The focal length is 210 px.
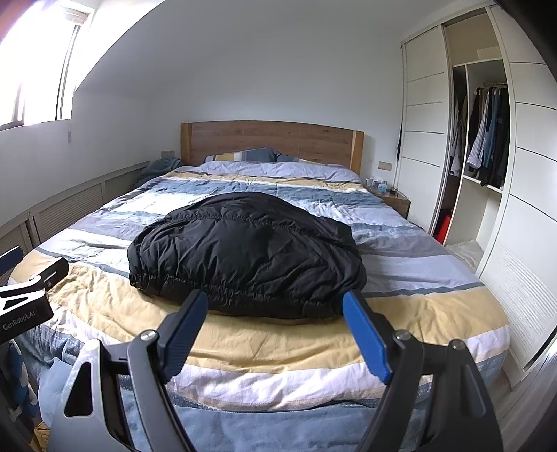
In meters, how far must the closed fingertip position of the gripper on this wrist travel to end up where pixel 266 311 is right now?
0.276

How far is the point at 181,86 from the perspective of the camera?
1.687 m

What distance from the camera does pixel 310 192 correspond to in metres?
1.315

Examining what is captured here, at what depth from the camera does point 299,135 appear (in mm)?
1901

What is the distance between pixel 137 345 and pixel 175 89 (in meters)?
2.489

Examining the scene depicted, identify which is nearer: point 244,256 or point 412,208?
point 244,256

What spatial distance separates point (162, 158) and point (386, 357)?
251.4cm

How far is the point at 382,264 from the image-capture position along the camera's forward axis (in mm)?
583

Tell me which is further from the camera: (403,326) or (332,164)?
(332,164)

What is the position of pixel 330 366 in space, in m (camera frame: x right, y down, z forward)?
(0.093, 0.223, 0.301)

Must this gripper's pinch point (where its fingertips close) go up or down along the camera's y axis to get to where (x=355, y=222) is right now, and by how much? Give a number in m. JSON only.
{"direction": "up", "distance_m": 0.086}

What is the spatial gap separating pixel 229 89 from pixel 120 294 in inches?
81.86

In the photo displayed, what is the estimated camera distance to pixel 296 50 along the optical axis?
5.105ft

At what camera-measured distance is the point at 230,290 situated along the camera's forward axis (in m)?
0.379

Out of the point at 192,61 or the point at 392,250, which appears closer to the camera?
the point at 392,250

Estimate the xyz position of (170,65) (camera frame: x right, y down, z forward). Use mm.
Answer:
(-1142, -1840, 1562)

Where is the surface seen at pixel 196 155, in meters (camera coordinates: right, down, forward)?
(-0.810, -0.800, 1.970)

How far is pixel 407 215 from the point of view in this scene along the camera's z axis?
1865mm

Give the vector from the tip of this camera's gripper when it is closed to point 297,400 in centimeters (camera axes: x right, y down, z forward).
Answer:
(3.2, 21.4, 12.0)

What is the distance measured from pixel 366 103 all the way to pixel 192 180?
6.054 feet

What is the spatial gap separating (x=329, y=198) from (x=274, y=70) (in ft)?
4.942

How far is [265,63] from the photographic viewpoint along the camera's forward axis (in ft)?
5.331

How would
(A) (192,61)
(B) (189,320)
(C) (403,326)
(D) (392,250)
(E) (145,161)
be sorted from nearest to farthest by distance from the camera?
1. (B) (189,320)
2. (C) (403,326)
3. (D) (392,250)
4. (A) (192,61)
5. (E) (145,161)

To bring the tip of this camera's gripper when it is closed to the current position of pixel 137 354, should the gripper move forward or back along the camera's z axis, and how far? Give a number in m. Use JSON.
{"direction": "back", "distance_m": 0.071}

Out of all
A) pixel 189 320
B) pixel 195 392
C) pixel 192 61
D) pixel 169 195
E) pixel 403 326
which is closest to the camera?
pixel 189 320

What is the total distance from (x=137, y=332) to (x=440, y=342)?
24.71 inches

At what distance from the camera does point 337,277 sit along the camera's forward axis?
15.63 inches
